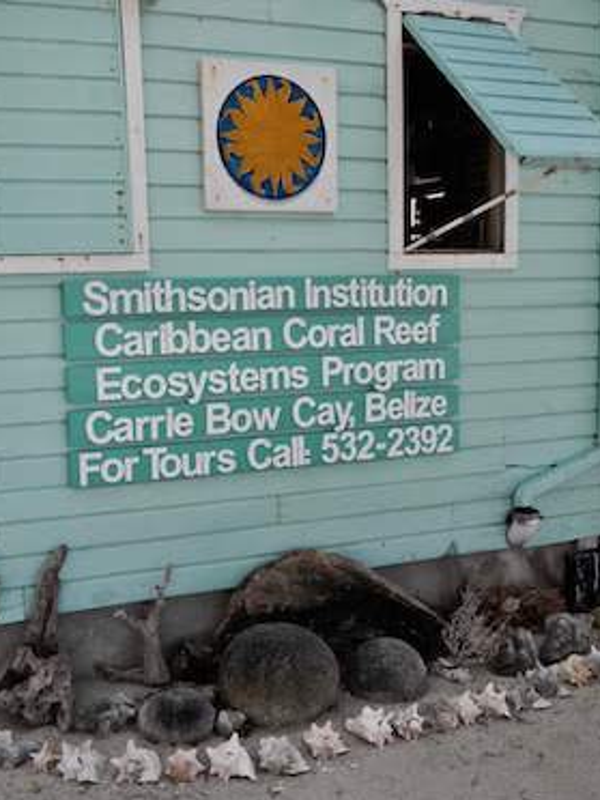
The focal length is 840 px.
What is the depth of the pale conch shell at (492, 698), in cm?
387.9
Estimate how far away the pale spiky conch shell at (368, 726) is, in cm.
366.8
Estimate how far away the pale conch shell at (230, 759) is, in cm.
339.3
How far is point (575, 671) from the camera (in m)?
4.199
